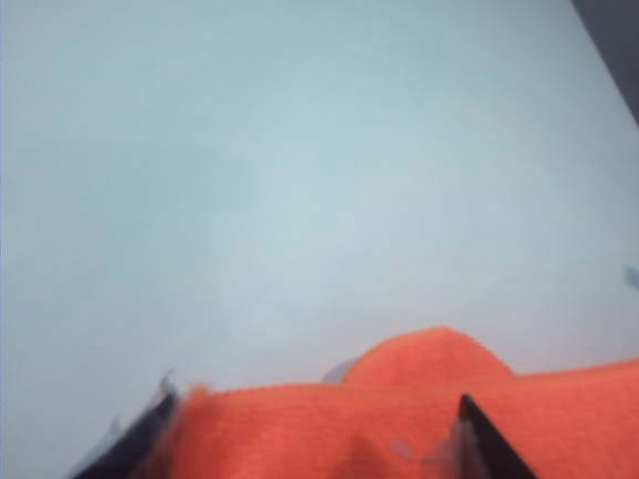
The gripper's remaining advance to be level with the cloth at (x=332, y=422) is 2.9 cm.
